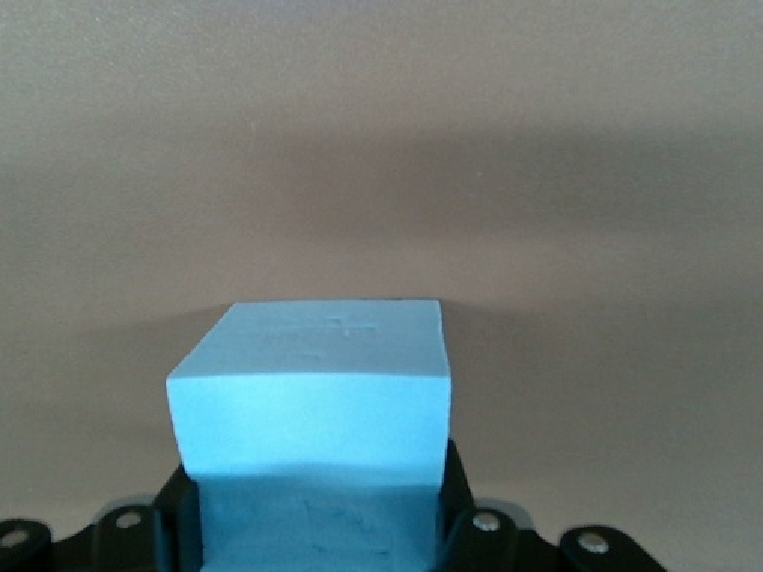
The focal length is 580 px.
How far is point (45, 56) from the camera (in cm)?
15.7
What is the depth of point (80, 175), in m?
0.166
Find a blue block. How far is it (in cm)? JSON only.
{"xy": [312, 404], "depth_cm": 12.5}
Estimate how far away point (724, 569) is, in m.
0.207
